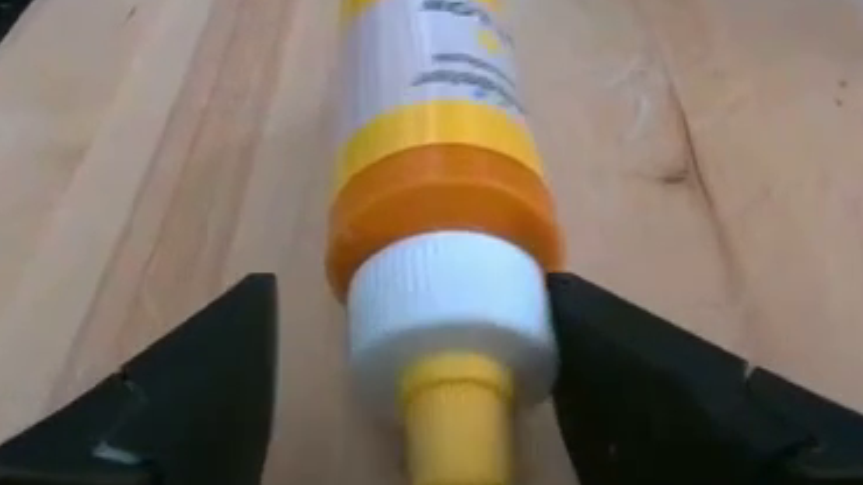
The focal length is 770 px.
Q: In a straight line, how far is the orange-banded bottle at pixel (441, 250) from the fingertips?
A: Looks like 0.7 in.
